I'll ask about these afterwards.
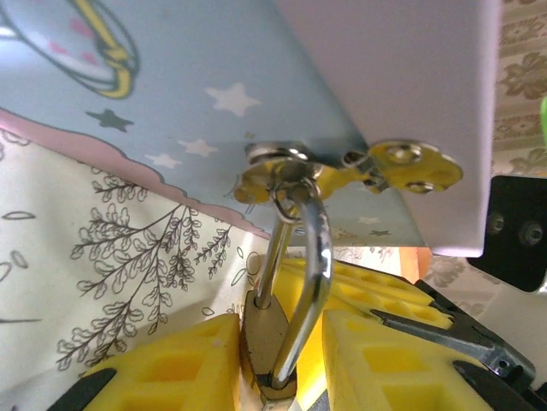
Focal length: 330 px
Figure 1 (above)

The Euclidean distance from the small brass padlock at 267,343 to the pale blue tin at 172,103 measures 7 centimetres.
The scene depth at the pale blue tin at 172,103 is 5 centimetres.
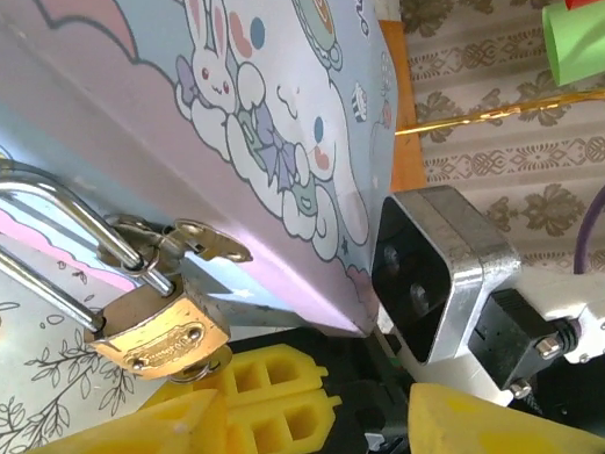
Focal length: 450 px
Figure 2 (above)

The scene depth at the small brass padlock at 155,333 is 11 centimetres.
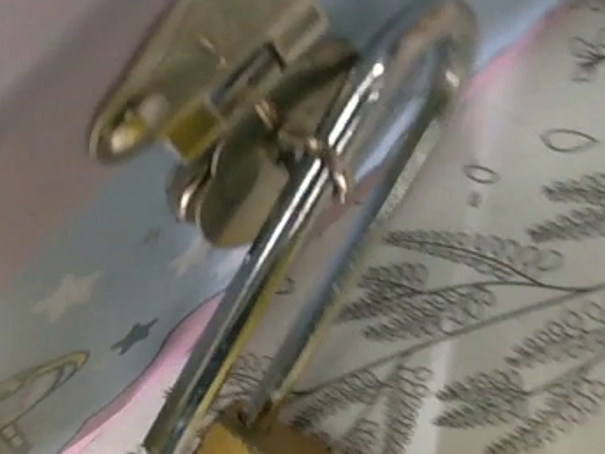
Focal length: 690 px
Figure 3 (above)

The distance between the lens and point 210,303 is 10 centimetres.
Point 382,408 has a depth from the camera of 10 centimetres.
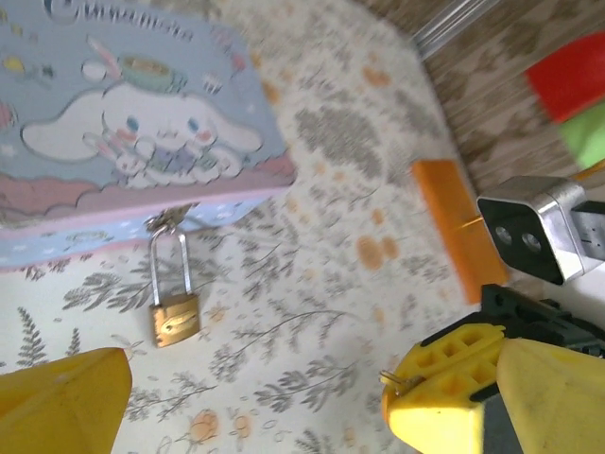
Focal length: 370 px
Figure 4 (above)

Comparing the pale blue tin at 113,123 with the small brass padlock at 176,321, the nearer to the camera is the pale blue tin.
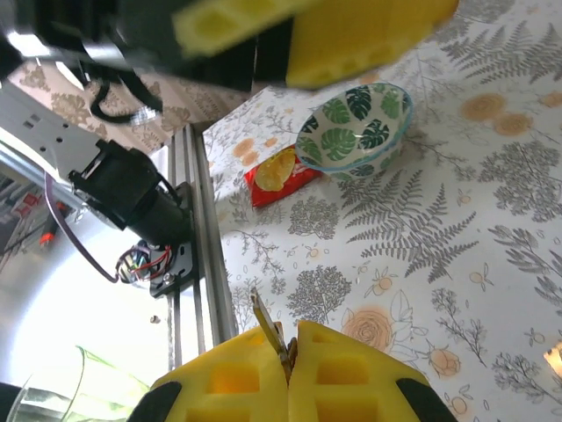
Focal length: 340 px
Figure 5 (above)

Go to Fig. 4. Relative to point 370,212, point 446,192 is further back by 12 centimetres.
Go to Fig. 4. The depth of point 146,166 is 18 centimetres.
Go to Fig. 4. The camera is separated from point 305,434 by 27 centimetres.
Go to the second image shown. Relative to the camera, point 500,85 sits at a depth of 58 centimetres.
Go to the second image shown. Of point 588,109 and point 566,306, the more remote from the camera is point 588,109.
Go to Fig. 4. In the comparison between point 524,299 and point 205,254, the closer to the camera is point 524,299.
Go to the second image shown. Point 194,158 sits 8 centimetres from the camera.
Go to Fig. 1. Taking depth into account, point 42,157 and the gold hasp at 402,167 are 7 centimetres apart.
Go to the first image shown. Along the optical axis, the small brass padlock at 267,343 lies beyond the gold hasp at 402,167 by 4 centimetres.
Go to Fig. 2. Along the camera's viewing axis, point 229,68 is 10 centimetres out.
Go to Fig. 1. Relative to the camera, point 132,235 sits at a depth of 8 centimetres.
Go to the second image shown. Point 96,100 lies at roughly 7 centimetres from the camera.
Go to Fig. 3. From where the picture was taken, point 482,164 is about 11 centimetres away.
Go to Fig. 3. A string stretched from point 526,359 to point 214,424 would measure 4 centimetres.
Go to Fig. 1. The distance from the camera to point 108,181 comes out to 8 centimetres.
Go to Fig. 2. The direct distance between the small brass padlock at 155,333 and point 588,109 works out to 60 centimetres.
